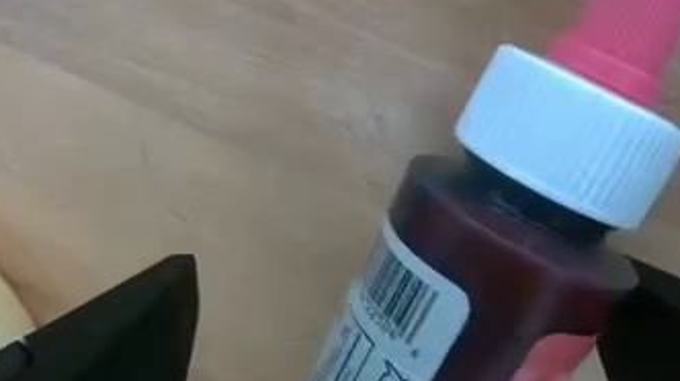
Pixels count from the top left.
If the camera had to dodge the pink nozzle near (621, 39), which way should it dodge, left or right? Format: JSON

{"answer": "left"}

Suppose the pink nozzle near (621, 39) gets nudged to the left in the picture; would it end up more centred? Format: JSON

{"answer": "yes"}

